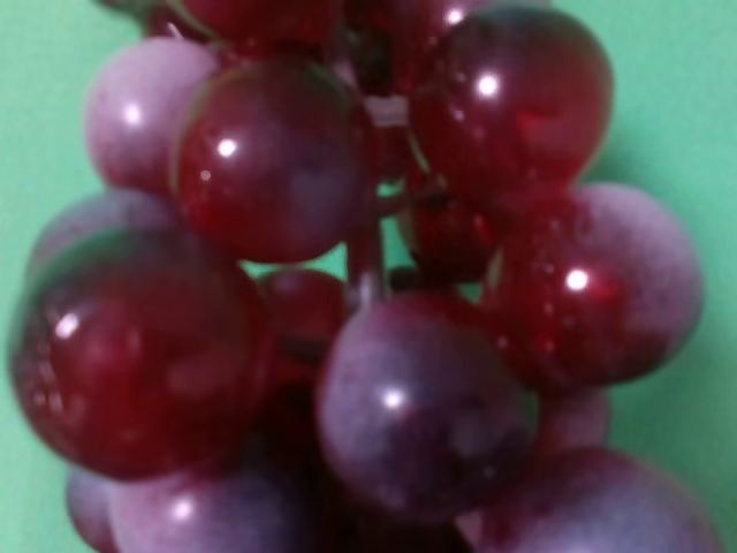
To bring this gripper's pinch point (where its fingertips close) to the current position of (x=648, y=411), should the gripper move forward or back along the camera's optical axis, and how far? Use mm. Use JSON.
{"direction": "forward", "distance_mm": 19}

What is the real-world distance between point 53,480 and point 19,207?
2.43 inches

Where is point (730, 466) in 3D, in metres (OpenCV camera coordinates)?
(0.050, 0.025, 0.095)

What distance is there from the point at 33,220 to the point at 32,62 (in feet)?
0.105

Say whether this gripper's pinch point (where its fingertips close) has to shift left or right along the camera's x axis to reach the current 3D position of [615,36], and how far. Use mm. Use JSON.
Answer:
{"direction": "right", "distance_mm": 42}

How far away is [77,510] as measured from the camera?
0.311ft

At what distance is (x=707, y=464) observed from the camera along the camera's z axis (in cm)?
9.6

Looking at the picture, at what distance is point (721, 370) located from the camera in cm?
13.6

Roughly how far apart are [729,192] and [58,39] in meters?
0.134

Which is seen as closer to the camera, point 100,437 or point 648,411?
point 100,437

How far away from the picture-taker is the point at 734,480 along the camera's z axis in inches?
3.62

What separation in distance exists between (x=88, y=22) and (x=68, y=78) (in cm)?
1.2

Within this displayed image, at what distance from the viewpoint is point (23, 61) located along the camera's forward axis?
142 millimetres

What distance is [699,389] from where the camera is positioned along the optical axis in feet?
0.451

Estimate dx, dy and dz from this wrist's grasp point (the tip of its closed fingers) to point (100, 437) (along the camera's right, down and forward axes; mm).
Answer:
(-34, -14, -43)

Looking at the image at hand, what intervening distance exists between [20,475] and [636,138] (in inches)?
5.95

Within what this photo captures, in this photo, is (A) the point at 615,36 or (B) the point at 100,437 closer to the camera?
(B) the point at 100,437

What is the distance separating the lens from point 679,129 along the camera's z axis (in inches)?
5.19

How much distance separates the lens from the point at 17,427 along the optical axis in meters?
0.160

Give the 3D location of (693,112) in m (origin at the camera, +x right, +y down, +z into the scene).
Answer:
(0.061, -0.032, 0.131)

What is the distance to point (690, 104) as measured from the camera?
5.15 inches

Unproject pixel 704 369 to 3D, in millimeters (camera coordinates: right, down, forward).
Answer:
(66, 17, 137)
